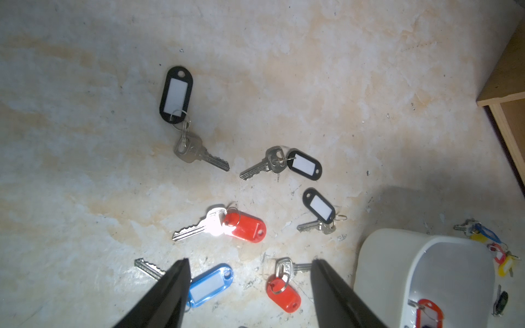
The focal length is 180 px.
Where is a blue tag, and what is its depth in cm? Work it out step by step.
Location: (206, 286)
Opposite edges: (201, 274), (214, 296)
Span in the image = √((214 - 201)² + (296 - 274)²) = 26 px
Real span ≈ 2.4 cm
Distance from the camera = focal length × real span / span in the image = 180 × 2.4 / 26 = 16.6 cm
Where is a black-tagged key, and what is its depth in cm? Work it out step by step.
Location: (316, 203)
Opposite edges: (304, 191), (333, 220)
Span in the image = √((333 - 304)² + (220 - 191)²) = 41 px
Real span ≈ 4.9 cm
Distance from the camera = focal length × real span / span in the image = 180 × 4.9 / 41 = 21.5 cm
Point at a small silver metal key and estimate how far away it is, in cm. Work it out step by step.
Location: (192, 152)
Opposite edges: (178, 140), (226, 171)
Span in the image = √((226 - 178)² + (171 - 140)²) = 57 px
Real span ≈ 5.1 cm
Distance from the camera = focal length × real span / span in the image = 180 × 5.1 / 57 = 16.1 cm
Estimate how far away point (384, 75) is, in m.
0.248
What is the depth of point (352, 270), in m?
0.233
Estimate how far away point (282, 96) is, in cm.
19.8
